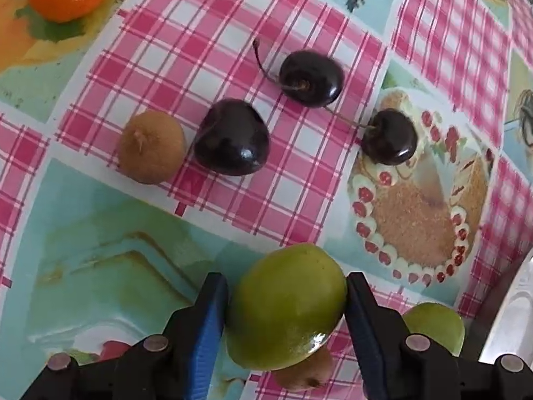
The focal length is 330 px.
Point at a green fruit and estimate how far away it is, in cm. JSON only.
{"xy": [285, 309], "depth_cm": 10.3}
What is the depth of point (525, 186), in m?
0.227
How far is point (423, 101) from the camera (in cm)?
17.7
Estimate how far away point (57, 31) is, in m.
0.104
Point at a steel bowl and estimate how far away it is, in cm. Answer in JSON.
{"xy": [529, 311], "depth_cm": 23.9}
